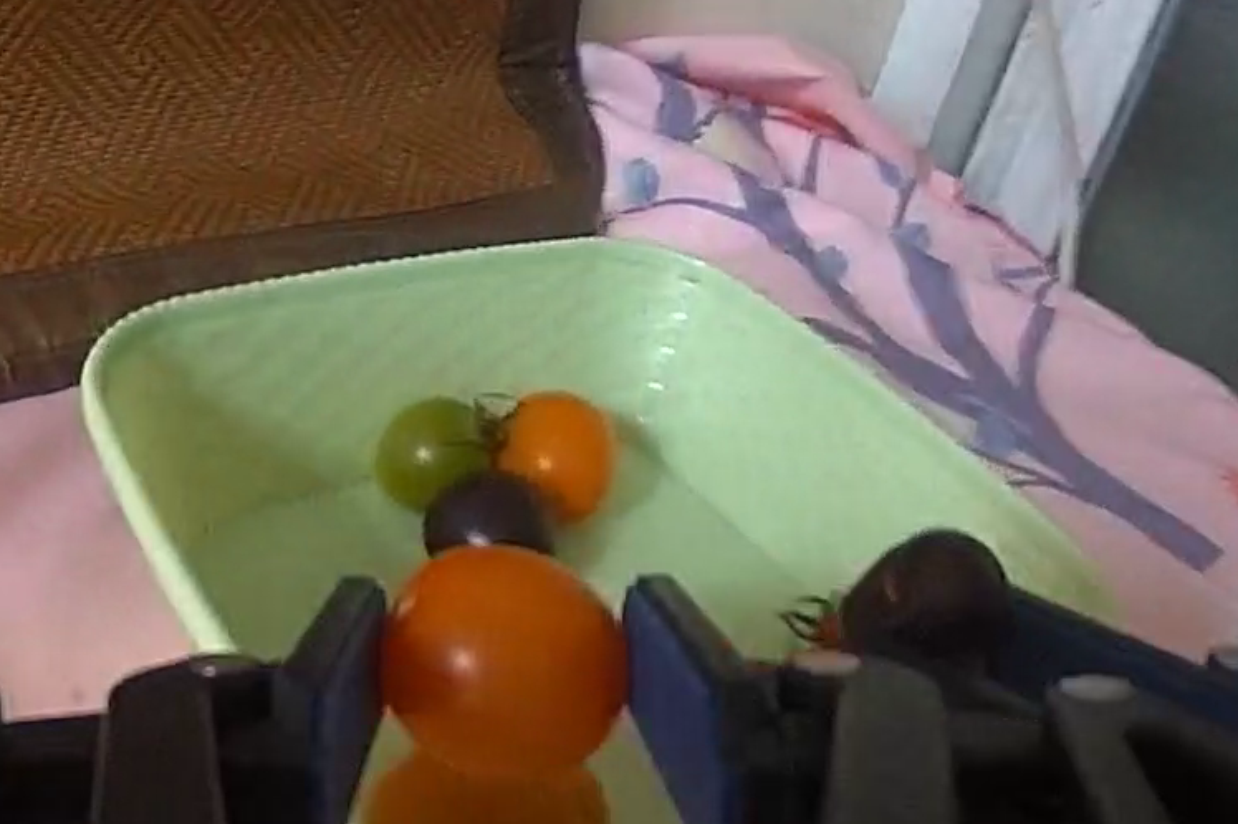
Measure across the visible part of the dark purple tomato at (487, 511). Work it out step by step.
Physical span: about 2.6 cm
Edge pixels: (423, 514), (544, 510)
Apparent span = sqrt((544 - 423)^2 + (514 - 510)^2) = 121 px
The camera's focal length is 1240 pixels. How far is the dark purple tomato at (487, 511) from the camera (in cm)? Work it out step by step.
Distance = focal length * physical span / apparent span = 1240 * 2.6 / 121 = 26.6 cm
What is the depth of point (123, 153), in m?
0.367
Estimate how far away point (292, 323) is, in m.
0.270
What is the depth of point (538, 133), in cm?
44.6
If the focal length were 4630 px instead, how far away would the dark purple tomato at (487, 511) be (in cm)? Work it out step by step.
Distance = focal length * physical span / apparent span = 4630 * 2.6 / 121 = 99.5 cm
